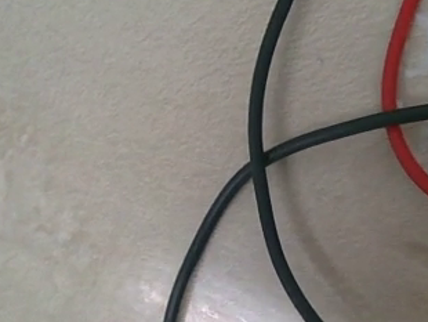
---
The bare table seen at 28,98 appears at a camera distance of 15.9 centimetres.
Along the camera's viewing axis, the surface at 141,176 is 14.5 centimetres out.
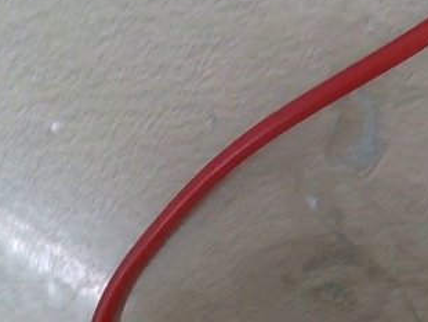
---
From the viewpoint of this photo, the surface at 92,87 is 9.3 centimetres away.
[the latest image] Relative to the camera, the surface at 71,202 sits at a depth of 9.6 centimetres.
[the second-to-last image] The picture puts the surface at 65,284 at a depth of 15.7 centimetres.
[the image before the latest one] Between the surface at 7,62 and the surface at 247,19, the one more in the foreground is the surface at 247,19.
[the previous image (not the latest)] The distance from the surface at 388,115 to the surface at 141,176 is 6.5 centimetres.
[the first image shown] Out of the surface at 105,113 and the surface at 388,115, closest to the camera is the surface at 388,115.
